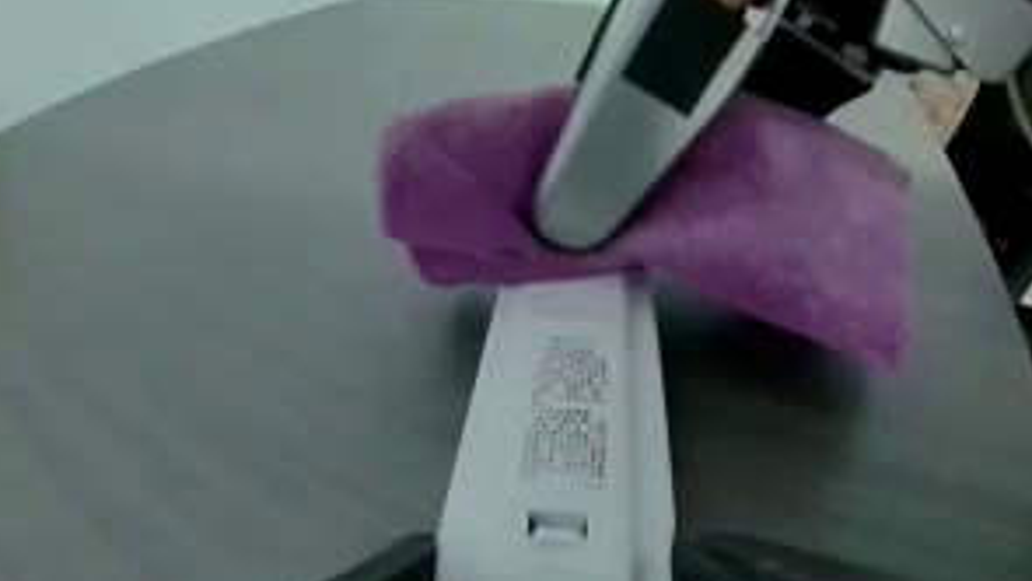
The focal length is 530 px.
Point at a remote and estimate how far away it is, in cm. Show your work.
Pixel: (557, 428)
Edges: (453, 469), (669, 469)
Span in the image = 669 - 453 = 216 px
Physical span ~ 4.5 cm
Distance = focal length * physical span / span in the image = 530 * 4.5 / 216 = 11.0 cm
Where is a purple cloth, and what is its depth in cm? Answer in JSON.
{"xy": [690, 211], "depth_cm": 14.3}
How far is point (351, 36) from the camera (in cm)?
52.3
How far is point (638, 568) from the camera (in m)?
0.09
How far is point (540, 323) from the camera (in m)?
0.12
